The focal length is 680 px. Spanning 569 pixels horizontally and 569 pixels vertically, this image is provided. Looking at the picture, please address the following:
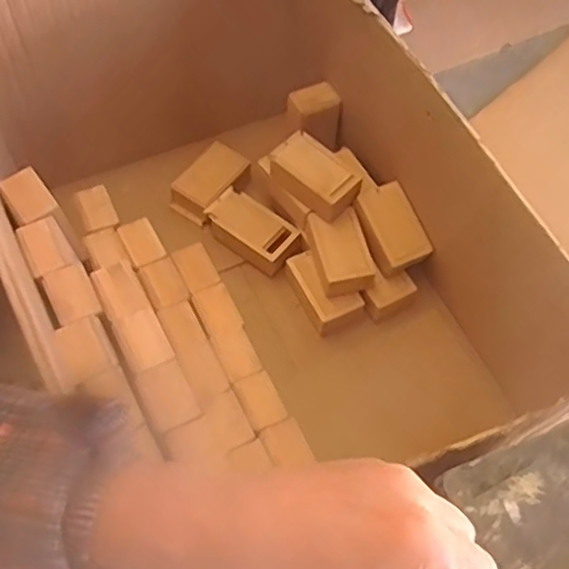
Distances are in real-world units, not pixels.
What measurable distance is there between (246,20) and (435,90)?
42.6 cm

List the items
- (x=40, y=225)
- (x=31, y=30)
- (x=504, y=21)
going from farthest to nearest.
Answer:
1. (x=504, y=21)
2. (x=31, y=30)
3. (x=40, y=225)

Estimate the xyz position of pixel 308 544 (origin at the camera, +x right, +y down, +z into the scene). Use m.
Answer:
(0.009, 0.099, 0.251)

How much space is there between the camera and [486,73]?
1.384 metres

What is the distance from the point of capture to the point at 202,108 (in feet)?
4.248

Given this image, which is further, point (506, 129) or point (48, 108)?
point (506, 129)

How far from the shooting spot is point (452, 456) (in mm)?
600

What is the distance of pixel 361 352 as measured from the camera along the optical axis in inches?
41.80

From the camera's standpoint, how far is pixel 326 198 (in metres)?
1.035

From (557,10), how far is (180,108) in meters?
0.958

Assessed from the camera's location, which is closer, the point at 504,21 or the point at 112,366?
the point at 112,366

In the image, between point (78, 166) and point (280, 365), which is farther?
point (78, 166)

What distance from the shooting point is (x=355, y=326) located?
1076mm

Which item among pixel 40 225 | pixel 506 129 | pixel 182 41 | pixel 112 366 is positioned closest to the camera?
pixel 112 366

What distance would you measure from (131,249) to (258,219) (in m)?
0.215

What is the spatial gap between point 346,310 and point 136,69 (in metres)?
0.530

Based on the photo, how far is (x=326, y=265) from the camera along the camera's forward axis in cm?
105.5

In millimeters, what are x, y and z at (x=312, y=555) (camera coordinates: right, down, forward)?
(11, 102, 249)

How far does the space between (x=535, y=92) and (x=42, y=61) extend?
897 mm

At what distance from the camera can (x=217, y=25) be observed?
1158 mm

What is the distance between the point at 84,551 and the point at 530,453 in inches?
17.48

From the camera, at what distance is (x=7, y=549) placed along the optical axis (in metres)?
0.244

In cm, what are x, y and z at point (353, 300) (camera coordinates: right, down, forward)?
(10.9, 2.6, 106.8)
